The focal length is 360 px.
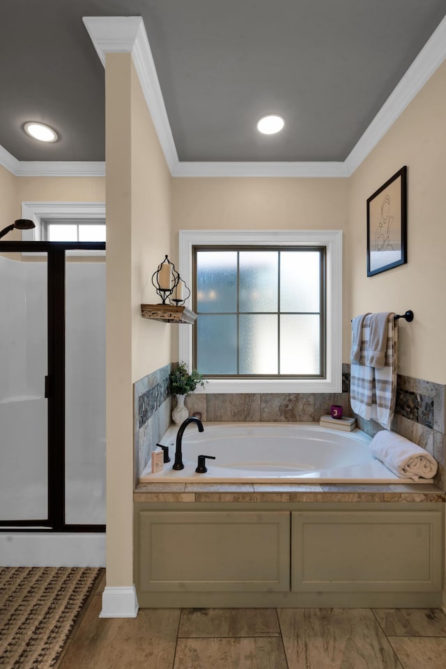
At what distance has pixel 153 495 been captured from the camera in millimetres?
1624

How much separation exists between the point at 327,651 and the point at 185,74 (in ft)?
8.66

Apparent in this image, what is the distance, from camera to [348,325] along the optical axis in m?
2.76

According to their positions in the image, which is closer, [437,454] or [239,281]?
[437,454]

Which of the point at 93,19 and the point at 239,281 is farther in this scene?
the point at 239,281

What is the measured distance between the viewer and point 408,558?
1.63 metres

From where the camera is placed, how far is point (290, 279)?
287cm

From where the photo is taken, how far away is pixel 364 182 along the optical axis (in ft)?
8.06

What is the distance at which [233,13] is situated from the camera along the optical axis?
142 cm

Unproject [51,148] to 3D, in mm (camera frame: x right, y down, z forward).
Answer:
(-1167, -1261, 2414)

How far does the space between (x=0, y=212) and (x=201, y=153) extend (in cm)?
148

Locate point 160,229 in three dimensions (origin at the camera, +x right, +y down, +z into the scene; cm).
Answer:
(-40, -67, 227)

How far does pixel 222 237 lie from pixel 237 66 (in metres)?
1.15

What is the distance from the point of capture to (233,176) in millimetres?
2688

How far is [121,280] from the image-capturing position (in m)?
1.58

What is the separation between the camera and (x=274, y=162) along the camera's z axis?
104 inches

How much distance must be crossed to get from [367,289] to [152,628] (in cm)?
223

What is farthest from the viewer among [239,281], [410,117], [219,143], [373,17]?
[239,281]

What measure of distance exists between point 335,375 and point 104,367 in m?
1.70

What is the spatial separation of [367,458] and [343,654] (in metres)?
0.96

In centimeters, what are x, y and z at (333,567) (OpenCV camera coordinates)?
(51, 107, 164)

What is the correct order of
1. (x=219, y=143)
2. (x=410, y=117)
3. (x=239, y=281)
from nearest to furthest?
(x=410, y=117), (x=219, y=143), (x=239, y=281)

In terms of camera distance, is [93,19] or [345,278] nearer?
[93,19]
